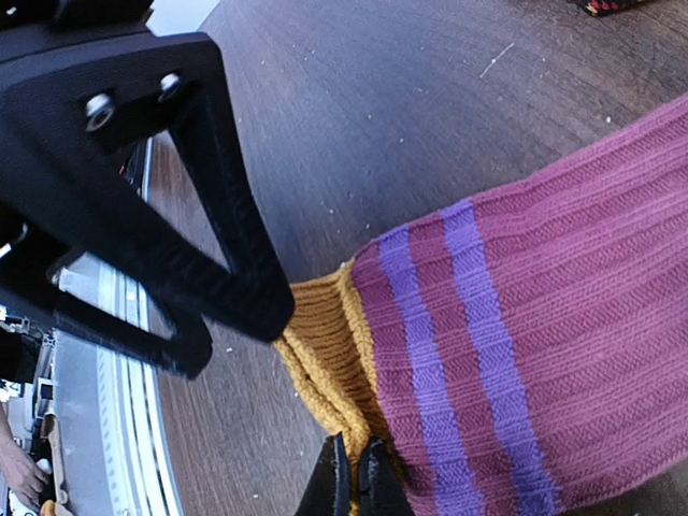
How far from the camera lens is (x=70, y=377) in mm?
382

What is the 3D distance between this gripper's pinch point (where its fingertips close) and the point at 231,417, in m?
0.072

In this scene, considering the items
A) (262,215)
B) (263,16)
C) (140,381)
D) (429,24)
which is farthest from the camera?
(263,16)

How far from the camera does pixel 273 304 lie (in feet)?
0.275

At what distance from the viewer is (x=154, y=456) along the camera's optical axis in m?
0.177

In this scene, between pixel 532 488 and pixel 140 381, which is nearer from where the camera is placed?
pixel 532 488

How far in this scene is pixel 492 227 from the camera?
3.47 inches

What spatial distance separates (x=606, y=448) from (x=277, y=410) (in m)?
0.107

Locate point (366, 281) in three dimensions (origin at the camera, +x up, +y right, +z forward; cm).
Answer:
(-0.7, 0.5, 10.5)

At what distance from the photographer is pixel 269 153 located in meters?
0.176

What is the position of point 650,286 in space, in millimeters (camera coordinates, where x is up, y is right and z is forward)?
(-7, 66, 61)

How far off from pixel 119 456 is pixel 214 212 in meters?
0.246

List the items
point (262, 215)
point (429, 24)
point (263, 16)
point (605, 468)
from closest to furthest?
1. point (605, 468)
2. point (429, 24)
3. point (262, 215)
4. point (263, 16)

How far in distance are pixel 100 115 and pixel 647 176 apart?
0.393 ft

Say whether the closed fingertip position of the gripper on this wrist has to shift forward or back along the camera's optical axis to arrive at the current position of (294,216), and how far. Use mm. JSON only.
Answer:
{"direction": "forward", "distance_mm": 56}

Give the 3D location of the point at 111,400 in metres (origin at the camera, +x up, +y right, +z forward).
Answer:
(-0.119, -0.195, 0.239)

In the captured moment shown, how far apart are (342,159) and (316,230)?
30 mm

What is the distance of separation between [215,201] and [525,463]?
9.5 centimetres

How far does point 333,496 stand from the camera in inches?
2.47

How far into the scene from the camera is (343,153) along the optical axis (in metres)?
0.139

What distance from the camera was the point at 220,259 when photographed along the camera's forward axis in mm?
180

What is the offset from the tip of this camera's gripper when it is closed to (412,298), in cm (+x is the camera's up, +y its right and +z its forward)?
(4.3, 1.5, 0.3)

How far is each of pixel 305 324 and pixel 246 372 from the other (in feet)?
0.189

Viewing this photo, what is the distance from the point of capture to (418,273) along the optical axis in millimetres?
96

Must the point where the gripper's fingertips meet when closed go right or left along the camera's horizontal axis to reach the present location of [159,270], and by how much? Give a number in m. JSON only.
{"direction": "left", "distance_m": 0.037}

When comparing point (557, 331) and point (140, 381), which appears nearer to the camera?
point (557, 331)

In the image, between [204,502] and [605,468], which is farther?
[204,502]
